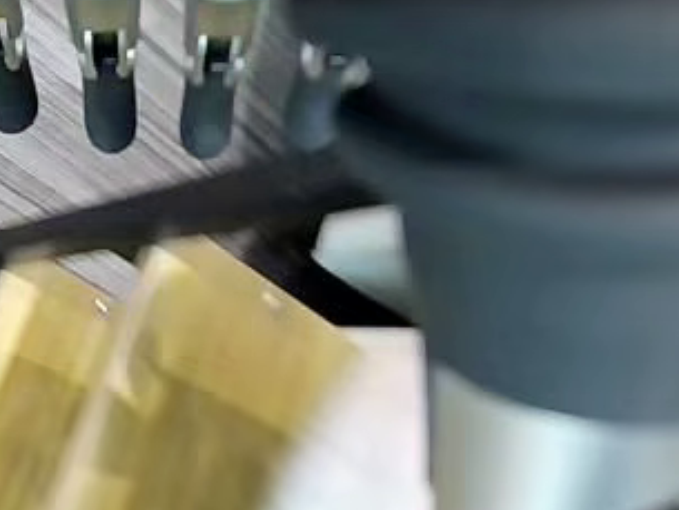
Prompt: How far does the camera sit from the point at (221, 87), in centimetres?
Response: 15.1 cm

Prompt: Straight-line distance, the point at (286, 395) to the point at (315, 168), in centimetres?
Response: 19.0 cm

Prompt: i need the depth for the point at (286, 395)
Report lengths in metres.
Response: 0.413 m

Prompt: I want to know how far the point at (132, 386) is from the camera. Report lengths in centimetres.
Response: 34.1 cm

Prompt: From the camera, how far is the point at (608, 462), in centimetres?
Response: 7.0 cm

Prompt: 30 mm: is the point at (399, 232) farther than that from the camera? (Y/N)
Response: Y

